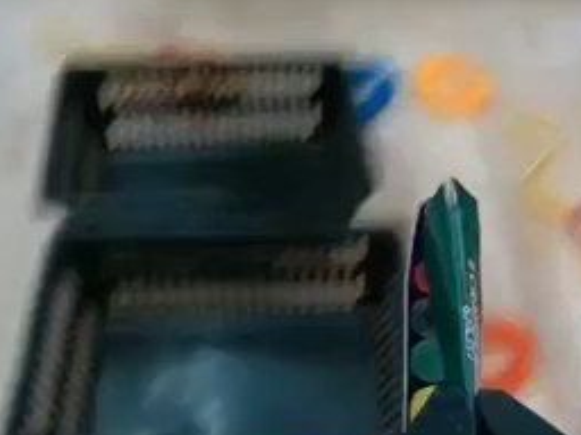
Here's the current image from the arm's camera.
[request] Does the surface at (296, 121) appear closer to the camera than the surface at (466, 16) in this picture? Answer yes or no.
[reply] Yes
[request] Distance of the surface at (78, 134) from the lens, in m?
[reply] Approx. 0.392m
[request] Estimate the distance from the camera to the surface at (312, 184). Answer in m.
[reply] Approx. 0.425m
